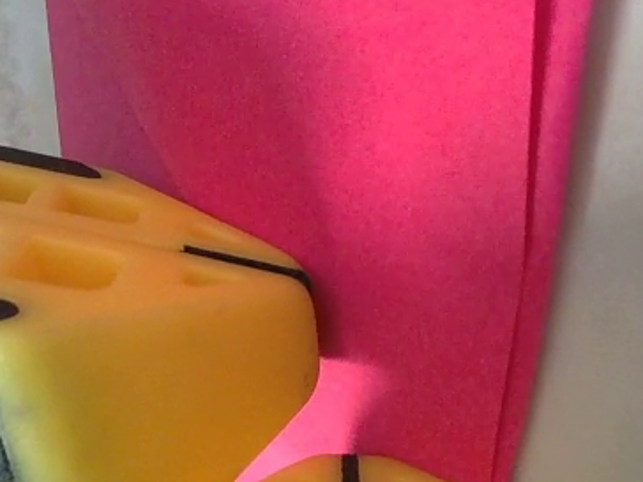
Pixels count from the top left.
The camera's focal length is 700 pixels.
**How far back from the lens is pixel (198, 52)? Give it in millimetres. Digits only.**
90

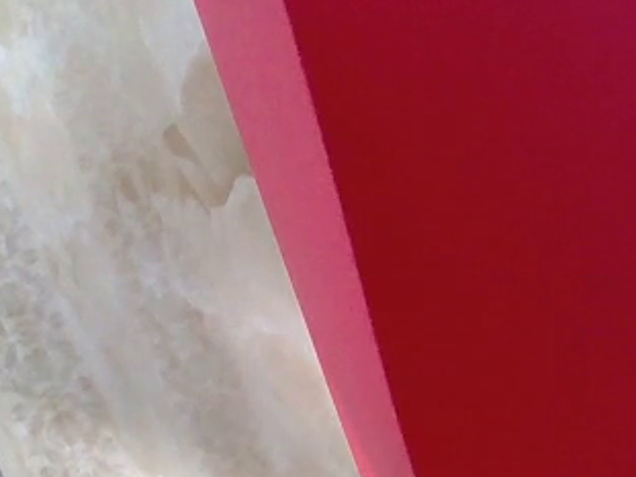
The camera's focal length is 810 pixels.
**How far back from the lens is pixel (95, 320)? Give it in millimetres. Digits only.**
276

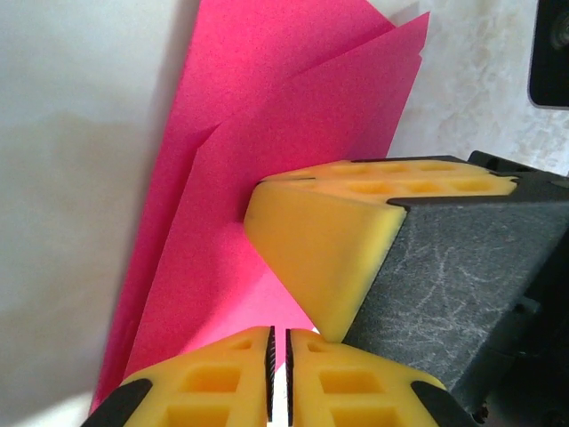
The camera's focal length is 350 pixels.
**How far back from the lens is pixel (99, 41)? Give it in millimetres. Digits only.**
61

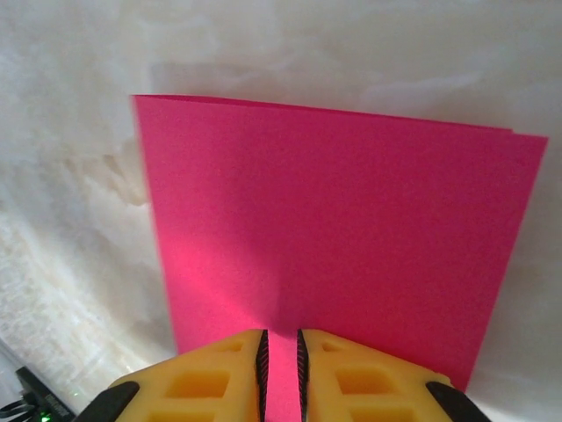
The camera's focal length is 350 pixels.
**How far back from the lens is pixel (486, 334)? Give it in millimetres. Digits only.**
75

